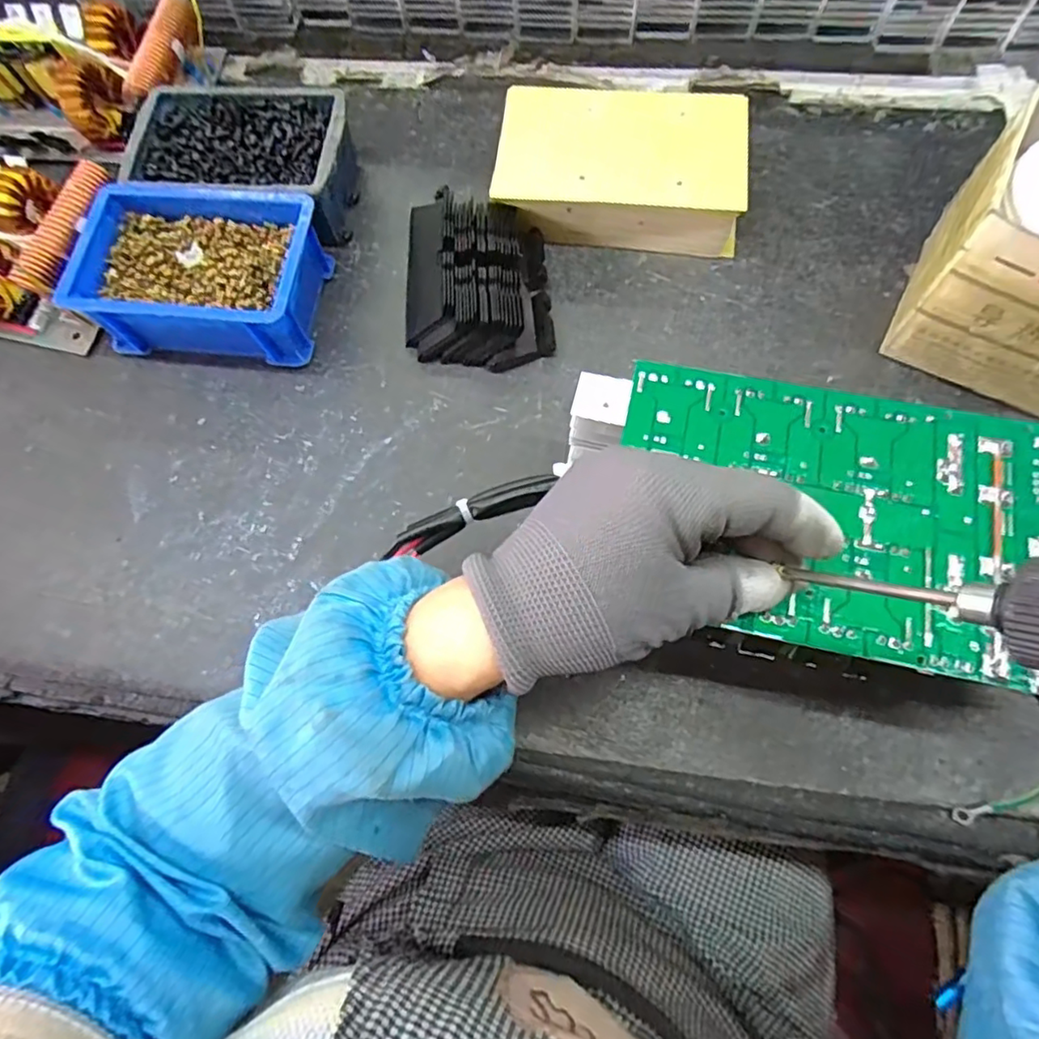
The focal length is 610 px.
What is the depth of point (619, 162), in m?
0.410
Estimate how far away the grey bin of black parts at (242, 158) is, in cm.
43.9
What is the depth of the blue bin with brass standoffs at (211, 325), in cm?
40.9
